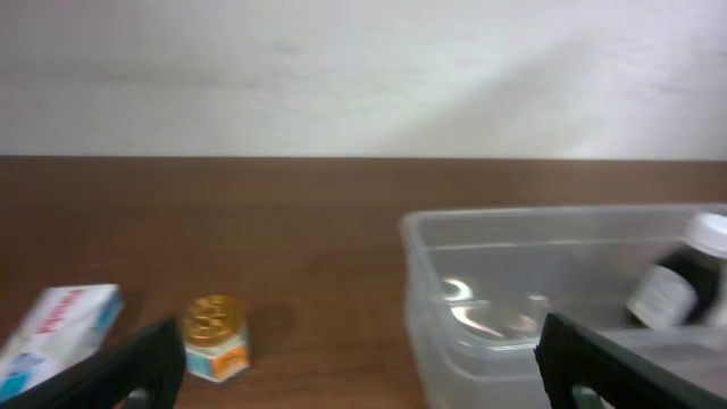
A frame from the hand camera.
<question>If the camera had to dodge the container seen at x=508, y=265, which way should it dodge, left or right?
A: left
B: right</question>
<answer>A: left</answer>
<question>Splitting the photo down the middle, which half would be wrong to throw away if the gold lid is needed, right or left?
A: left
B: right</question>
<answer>A: left</answer>
